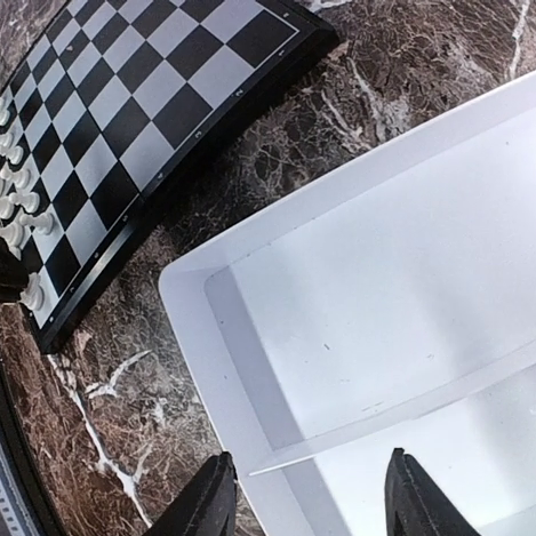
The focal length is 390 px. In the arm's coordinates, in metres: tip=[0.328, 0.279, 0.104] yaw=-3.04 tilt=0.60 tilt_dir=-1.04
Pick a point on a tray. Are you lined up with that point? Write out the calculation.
Tray: at (463, 300)
Spot straight below the gripper: (362, 400)
Offset right in the image ≈ 0.047 m
Offset up in the image ≈ 0.046 m
Image right, in the arm's axes = (cos(yaw), sin(yaw)) = (cos(-3.04), sin(-3.04)) = (-0.995, -0.101)
Image up, in the arm's axes = (-sin(yaw), cos(yaw)) = (0.101, -0.995)
Move = offset right * image right + offset up * image up = 0.047 * (-0.995, -0.101) + 0.046 * (0.101, -0.995) = (-0.042, -0.051) m
Target = tip + move = (0.328, 0.279) + (-0.042, -0.051) = (0.286, 0.228) m
Distance to move = sqrt((-0.042)^2 + (-0.051)^2) = 0.066 m
Lined up (within 0.02 m)? 0.066 >= 0.02, so no
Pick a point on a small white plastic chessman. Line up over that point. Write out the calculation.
Small white plastic chessman: at (41, 223)
Spot straight below the gripper: (362, 400)
Offset right in the image ≈ -0.215 m
Offset up in the image ≈ 0.101 m
Image right, in the arm's axes = (cos(yaw), sin(yaw)) = (cos(-3.04), sin(-3.04)) = (-0.995, -0.101)
Image up, in the arm's axes = (-sin(yaw), cos(yaw)) = (0.101, -0.995)
Move = offset right * image right + offset up * image up = -0.215 * (-0.995, -0.101) + 0.101 * (0.101, -0.995) = (0.224, -0.079) m
Target = tip + move = (0.328, 0.279) + (0.224, -0.079) = (0.552, 0.200) m
Distance to move = sqrt(0.224^2 + (-0.079)^2) = 0.238 m
Lined up already (within 0.02 m)? 0.238 >= 0.02, so no
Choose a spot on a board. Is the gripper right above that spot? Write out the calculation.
Board: at (130, 92)
Spot straight below the gripper: (362, 400)
Offset right in the image ≈ -0.140 m
Offset up in the image ≈ 0.182 m
Image right, in the arm's axes = (cos(yaw), sin(yaw)) = (cos(-3.04), sin(-3.04)) = (-0.995, -0.101)
Image up, in the arm's axes = (-sin(yaw), cos(yaw)) = (0.101, -0.995)
Move = offset right * image right + offset up * image up = -0.140 * (-0.995, -0.101) + 0.182 * (0.101, -0.995) = (0.158, -0.167) m
Target = tip + move = (0.328, 0.279) + (0.158, -0.167) = (0.486, 0.112) m
Distance to move = sqrt(0.158^2 + (-0.167)^2) = 0.230 m
Lined up (within 0.02 m)? 0.230 >= 0.02, so no
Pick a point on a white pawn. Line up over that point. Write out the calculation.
White pawn: at (29, 200)
Spot straight below the gripper: (362, 400)
Offset right in the image ≈ -0.234 m
Offset up in the image ≈ 0.120 m
Image right, in the arm's axes = (cos(yaw), sin(yaw)) = (cos(-3.04), sin(-3.04)) = (-0.995, -0.101)
Image up, in the arm's axes = (-sin(yaw), cos(yaw)) = (0.101, -0.995)
Move = offset right * image right + offset up * image up = -0.234 * (-0.995, -0.101) + 0.120 * (0.101, -0.995) = (0.245, -0.096) m
Target = tip + move = (0.328, 0.279) + (0.245, -0.096) = (0.573, 0.183) m
Distance to move = sqrt(0.245^2 + (-0.096)^2) = 0.263 m
Lined up already (within 0.02 m)? 0.263 >= 0.02, so no
